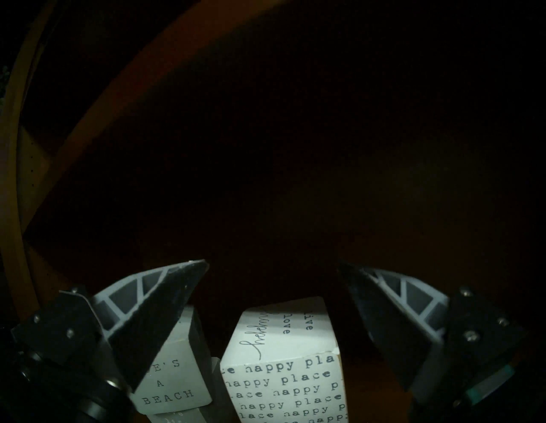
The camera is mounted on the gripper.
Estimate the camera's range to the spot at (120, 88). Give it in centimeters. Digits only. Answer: 6.4
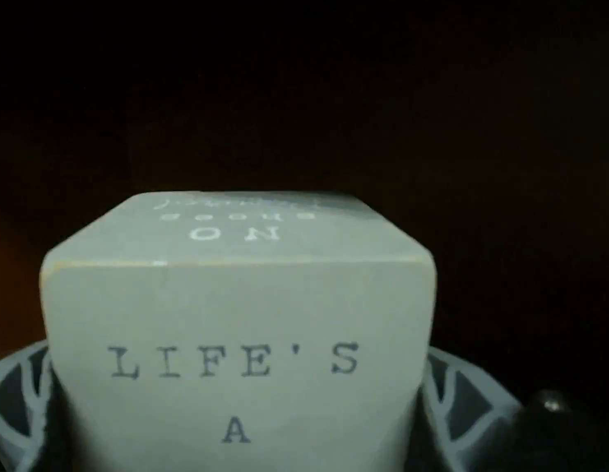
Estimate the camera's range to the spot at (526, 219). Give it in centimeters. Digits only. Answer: 26.1
